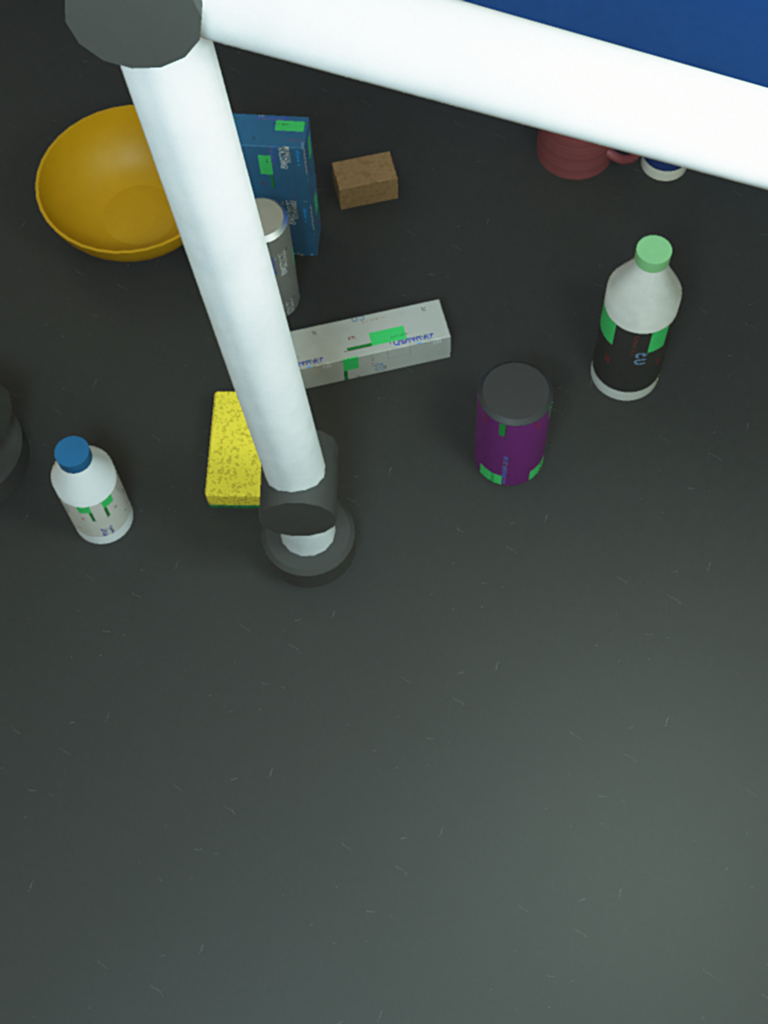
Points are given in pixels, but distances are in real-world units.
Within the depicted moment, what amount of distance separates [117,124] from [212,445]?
394 mm

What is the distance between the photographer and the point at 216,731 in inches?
47.27

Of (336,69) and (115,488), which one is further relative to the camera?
(115,488)

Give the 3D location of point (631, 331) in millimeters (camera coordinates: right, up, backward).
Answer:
(222, 162, -1230)

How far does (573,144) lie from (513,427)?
37.9 centimetres

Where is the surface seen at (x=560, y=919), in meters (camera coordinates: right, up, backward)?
(0.144, -0.333, -1.123)

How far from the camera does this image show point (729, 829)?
45.30 inches

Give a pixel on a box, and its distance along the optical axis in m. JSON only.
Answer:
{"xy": [371, 343], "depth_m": 1.327}

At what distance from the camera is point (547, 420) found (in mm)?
1216

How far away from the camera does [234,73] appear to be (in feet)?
5.031

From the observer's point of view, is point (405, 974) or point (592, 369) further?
point (592, 369)

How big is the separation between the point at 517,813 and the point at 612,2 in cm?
90.6

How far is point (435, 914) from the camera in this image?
1.127m

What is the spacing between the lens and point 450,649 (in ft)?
4.028

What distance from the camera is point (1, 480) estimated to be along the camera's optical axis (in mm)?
1279

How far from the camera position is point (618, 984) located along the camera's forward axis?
1099mm

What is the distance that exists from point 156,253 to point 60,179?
0.154m
